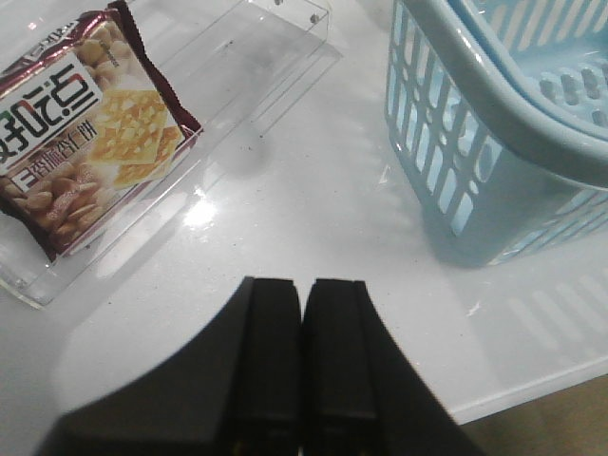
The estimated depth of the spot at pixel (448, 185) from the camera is 310 mm.
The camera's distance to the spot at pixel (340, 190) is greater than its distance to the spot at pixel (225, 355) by 300 mm.
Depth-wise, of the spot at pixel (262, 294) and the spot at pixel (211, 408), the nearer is the spot at pixel (211, 408).
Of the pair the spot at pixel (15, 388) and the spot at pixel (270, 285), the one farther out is the spot at pixel (15, 388).
